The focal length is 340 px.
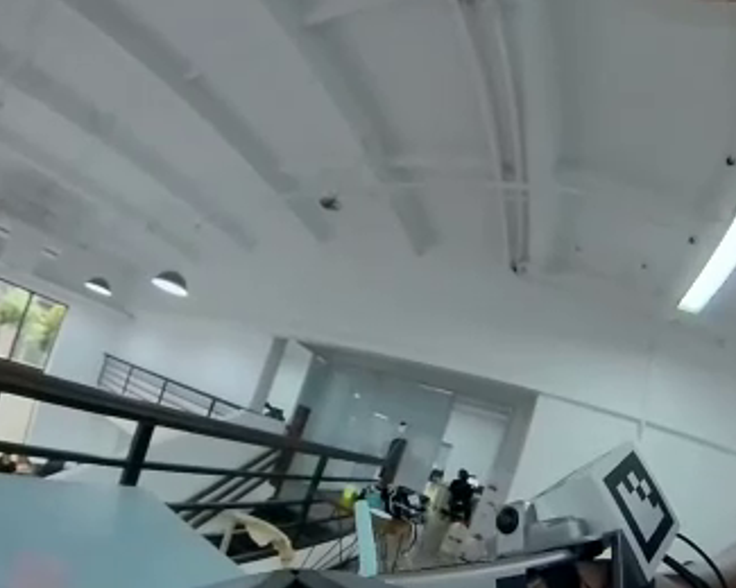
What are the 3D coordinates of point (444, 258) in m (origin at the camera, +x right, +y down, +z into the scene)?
(0.975, -0.458, 4.574)

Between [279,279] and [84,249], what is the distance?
4.24 m

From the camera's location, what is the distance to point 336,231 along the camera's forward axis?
5.14 metres

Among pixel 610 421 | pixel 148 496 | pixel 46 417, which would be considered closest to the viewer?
pixel 148 496

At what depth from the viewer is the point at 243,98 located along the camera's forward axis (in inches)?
130.44

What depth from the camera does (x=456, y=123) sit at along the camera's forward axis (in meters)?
3.04

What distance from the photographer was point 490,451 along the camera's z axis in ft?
16.83

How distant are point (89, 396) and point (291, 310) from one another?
14.085 ft

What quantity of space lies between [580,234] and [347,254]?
298.3cm

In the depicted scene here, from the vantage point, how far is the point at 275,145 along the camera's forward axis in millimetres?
3866

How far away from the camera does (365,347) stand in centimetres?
436.2

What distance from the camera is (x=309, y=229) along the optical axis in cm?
486.1

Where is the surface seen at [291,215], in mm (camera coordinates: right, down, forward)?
(-1043, -1125, 4888)

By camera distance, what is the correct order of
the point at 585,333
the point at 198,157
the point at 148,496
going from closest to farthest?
the point at 148,496
the point at 585,333
the point at 198,157

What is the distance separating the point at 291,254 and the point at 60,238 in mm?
4602

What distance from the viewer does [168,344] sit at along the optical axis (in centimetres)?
589.1

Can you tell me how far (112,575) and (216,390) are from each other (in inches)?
206.27

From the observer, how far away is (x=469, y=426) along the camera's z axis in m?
5.40

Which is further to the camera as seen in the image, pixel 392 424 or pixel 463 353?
pixel 392 424

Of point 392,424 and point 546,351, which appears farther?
point 392,424

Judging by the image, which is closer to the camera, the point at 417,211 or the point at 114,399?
the point at 114,399

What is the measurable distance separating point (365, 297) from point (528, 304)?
2015mm

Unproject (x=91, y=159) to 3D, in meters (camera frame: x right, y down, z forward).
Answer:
(-3.672, -2.189, 3.981)
